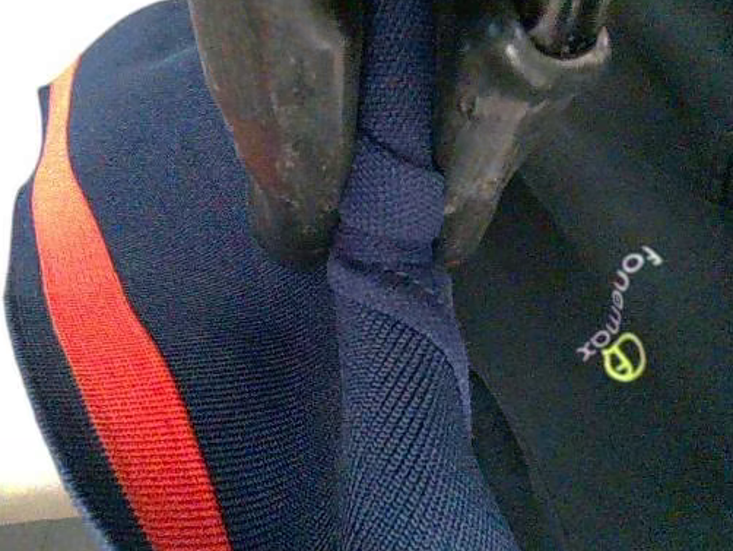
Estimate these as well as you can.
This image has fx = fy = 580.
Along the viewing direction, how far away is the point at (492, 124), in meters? 0.065 meters
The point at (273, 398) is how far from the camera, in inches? 3.7 inches
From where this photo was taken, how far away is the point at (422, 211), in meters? 0.077 meters
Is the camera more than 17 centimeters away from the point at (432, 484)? no
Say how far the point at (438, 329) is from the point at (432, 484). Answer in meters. 0.022 meters
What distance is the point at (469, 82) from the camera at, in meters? 0.062 meters
